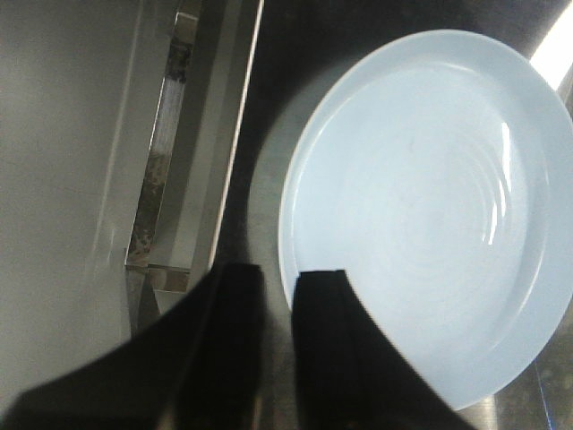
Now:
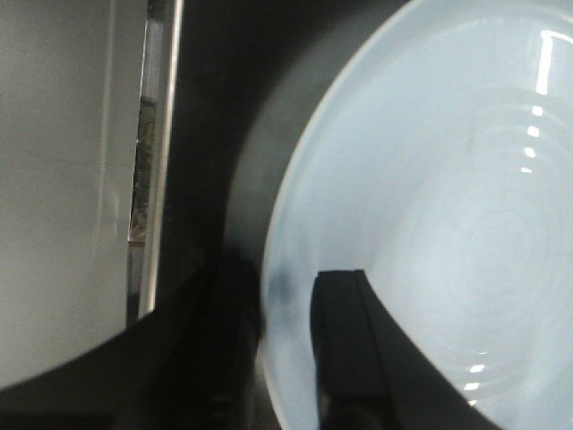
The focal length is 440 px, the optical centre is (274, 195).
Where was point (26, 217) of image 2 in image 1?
[28, 239]
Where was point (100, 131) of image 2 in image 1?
[106, 164]
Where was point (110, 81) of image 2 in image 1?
[120, 120]
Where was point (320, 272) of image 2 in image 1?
moved
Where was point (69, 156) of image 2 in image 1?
[75, 185]
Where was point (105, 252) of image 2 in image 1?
[97, 278]
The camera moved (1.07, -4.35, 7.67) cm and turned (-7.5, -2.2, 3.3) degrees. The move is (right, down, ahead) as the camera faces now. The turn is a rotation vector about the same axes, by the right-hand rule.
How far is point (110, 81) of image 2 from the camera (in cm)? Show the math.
Same point in image 1: (120, 120)
Lens distortion: small
Without the rotation = (120, 120) rotated by (7.5, 2.2, -3.3) degrees = (129, 69)
Disparity in x = 129 - 110 = 19 px
Pixels from centre = 129 - 274 = -145 px
Depth = (focal length * move right - pixels from centre * move ahead) / disparity = (440 * 1.07 - (-145) * 7.67) / 19 = (470.8 - (-1112.15)) / 19 = 1582.95 / 19 = 83.3 cm
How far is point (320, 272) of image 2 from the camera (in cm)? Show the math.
Same point in image 1: it moved, so can't triangulate
Estimated depth: about 10.5 cm
